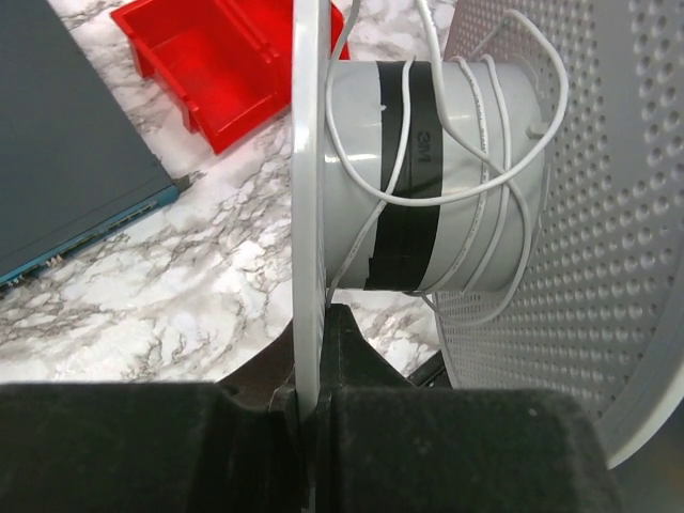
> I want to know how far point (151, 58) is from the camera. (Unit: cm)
about 46.5cm
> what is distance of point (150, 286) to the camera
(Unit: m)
about 0.503m
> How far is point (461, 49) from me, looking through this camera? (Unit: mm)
about 182mm
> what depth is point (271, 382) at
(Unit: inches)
about 3.1in
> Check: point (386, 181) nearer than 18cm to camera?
yep
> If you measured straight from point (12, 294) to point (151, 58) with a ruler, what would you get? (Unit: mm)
about 305mm
